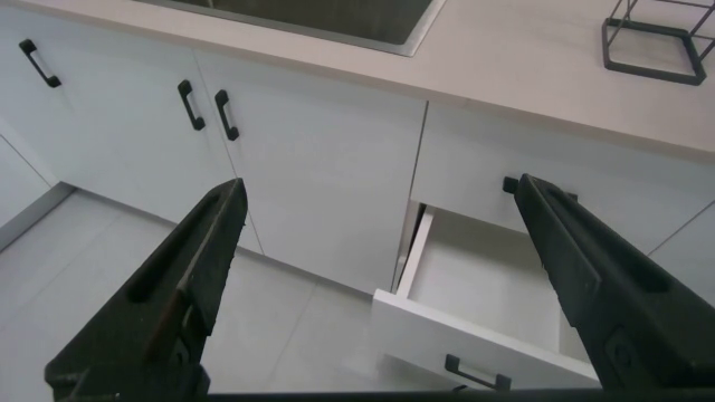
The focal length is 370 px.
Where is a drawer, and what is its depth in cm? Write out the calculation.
Pixel: (641, 189)
Endpoints: (420, 152), (693, 216)
Apparent size = √((693 - 420)² + (216 - 152)²) = 280 px
Physical size ≈ 36.5 cm
Depth = focal length × physical size / apparent size = 370 × 36.5 / 280 = 48.2 cm
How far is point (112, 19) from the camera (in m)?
0.568
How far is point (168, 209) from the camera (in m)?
1.017
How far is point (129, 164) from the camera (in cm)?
91.7
